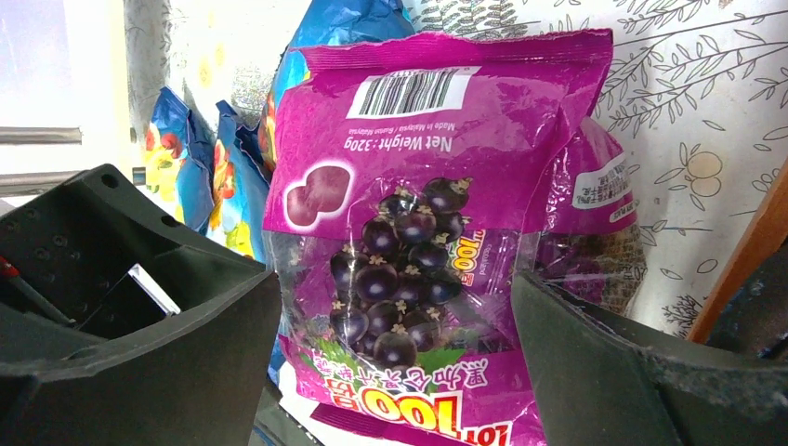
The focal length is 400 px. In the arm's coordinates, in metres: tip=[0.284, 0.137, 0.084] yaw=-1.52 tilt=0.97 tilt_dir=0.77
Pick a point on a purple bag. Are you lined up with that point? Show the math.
Purple bag: pixel (422, 138)
Spot straight below the gripper: (395, 277)
Offset right in the image ~ 0.011 m
Offset up in the image ~ 0.051 m
Image right, in the arm's axes = (cos(yaw), sin(yaw)) = (cos(-1.52), sin(-1.52)) = (0.051, -0.999)
Image up, in the arm's axes = (-sin(yaw), cos(yaw)) = (0.999, 0.051)
Move = offset right * image right + offset up * image up = 0.011 * (0.051, -0.999) + 0.051 * (0.999, 0.051) = (0.052, -0.008) m
Target = tip + move = (0.284, 0.137) + (0.052, -0.008) = (0.336, 0.129) m
Length of the move = sqrt(0.052**2 + (-0.008)**2) = 0.053 m
Lined up (within 0.02 m)? 0.053 >= 0.02, so no
